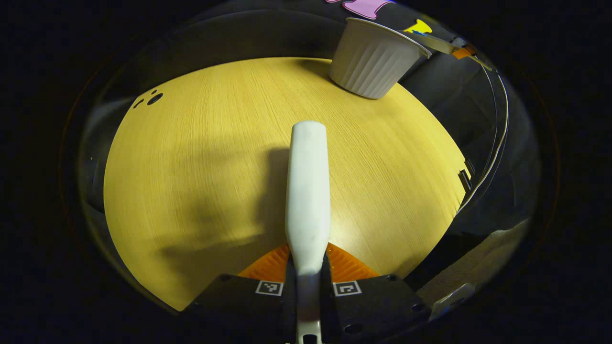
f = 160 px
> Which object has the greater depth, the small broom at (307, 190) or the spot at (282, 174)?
The spot at (282, 174)
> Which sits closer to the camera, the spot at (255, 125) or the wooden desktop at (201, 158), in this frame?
The wooden desktop at (201, 158)
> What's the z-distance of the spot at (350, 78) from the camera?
About 11.1 inches
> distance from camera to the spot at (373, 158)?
About 9.4 inches
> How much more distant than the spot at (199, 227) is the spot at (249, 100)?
About 3.6 inches
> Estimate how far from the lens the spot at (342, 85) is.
About 12.3 inches
